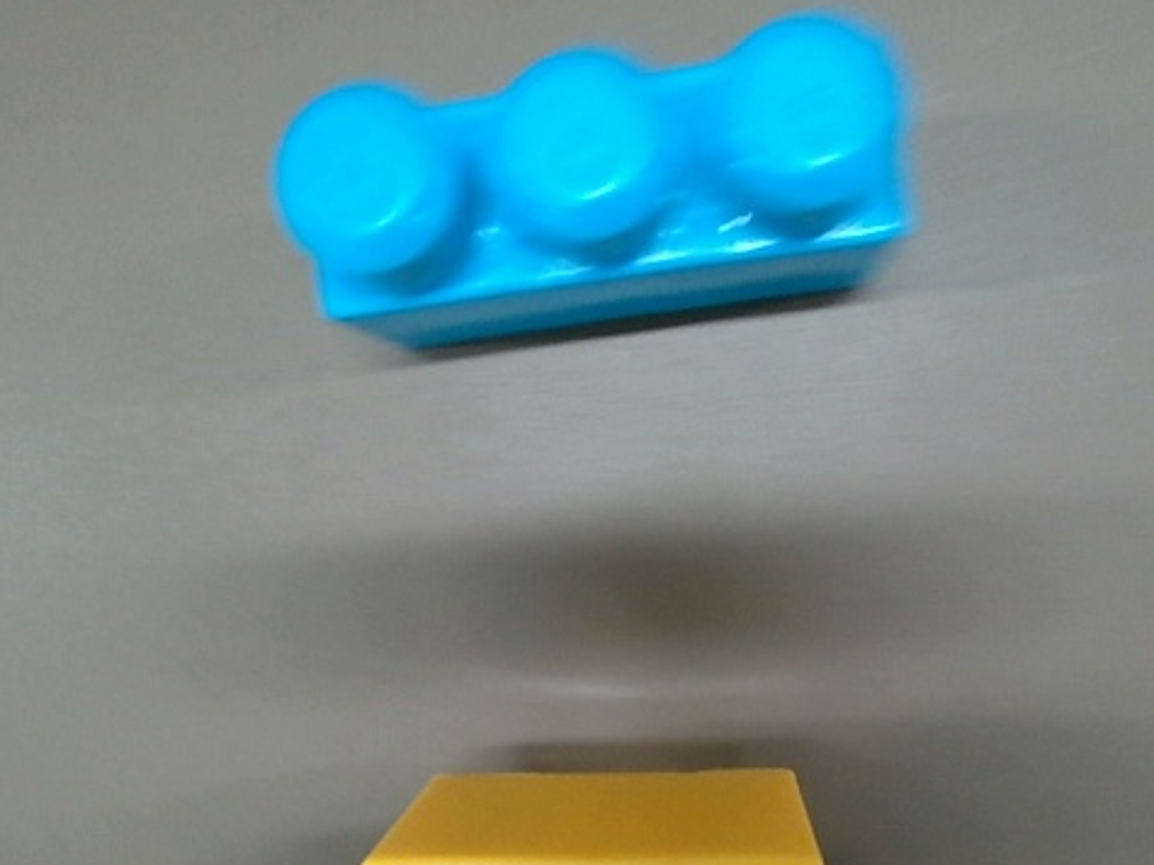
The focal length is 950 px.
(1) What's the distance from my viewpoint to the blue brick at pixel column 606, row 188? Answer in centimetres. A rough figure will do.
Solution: It's about 13 centimetres away.
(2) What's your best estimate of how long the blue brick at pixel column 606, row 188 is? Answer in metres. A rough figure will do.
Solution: Roughly 0.09 metres.
